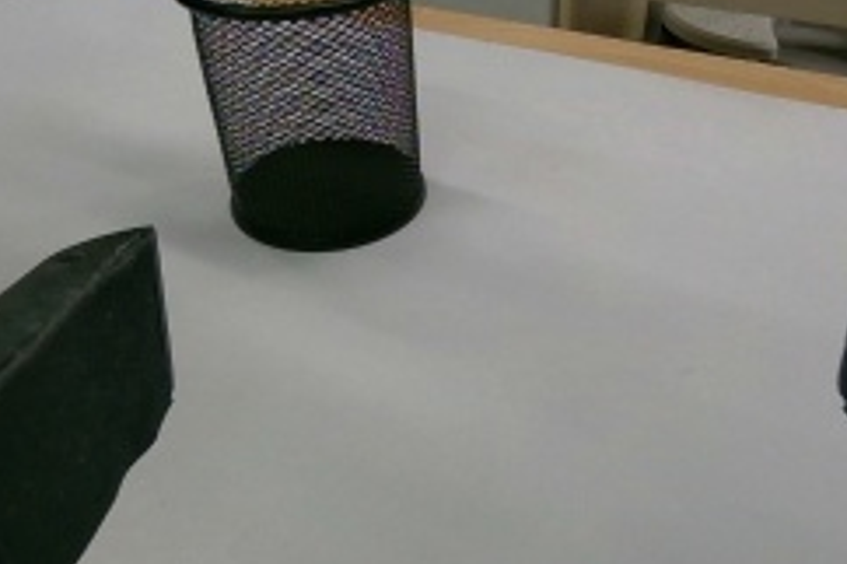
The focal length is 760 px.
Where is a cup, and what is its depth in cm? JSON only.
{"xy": [306, 89], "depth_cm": 26.3}
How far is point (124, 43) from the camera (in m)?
0.50
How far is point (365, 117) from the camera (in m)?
0.28
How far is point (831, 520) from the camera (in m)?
0.19
